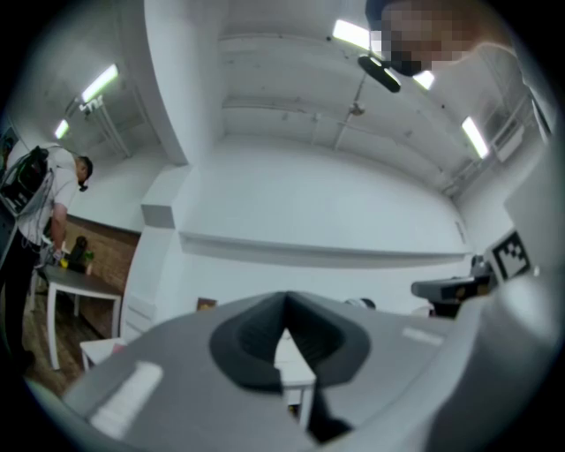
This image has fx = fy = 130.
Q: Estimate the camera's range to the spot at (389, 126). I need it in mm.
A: Around 1366 mm.
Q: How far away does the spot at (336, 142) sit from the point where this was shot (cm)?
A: Around 174.3 cm.
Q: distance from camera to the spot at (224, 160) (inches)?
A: Around 58.0 in.
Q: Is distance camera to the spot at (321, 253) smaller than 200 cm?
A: Yes.
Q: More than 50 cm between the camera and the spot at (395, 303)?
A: Yes.
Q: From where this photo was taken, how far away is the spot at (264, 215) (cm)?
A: Around 115.5 cm.
